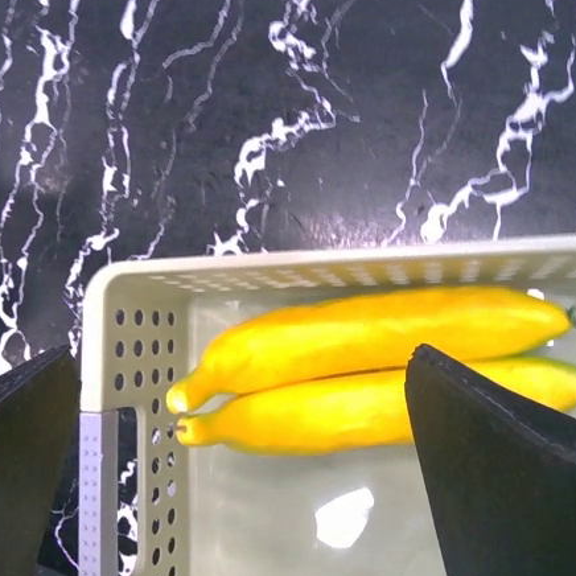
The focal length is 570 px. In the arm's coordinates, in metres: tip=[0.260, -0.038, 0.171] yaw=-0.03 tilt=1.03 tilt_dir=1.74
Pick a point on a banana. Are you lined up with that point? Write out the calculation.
Banana: pixel (330, 338)
Going straight down, the gripper lands at: (318, 353)
Error right in the image ≈ 0.005 m
Error up in the image ≈ 0.006 m
Image right, in the arm's axes = (cos(yaw), sin(yaw)) = (cos(-0.03), sin(-0.03)) = (1.000, -0.030)
Image up, in the arm's axes = (-sin(yaw), cos(yaw)) = (0.030, 1.000)
Move = error right · image right + error up · image up = 0.005 · (1.000, -0.030) + 0.006 · (0.030, 1.000) = (0.005, 0.006) m
New position = tip + move = (0.260, -0.038) + (0.005, 0.006) = (0.265, -0.032) m
Length of the move = √(0.005² + 0.006²) = 0.008 m
Lined up (within 0.02 m)? 0.008 < 0.02, so yes
